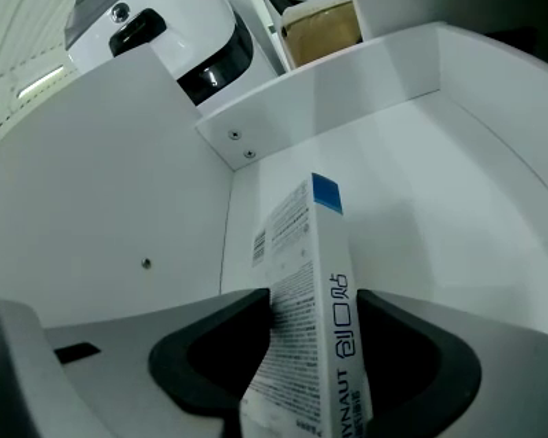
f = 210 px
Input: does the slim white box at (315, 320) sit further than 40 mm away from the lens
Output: yes
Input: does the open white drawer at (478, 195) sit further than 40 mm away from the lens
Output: yes
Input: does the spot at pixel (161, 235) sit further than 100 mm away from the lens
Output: yes
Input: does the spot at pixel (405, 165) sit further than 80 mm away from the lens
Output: yes
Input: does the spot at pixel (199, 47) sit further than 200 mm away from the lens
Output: yes
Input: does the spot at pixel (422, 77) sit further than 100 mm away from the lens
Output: yes
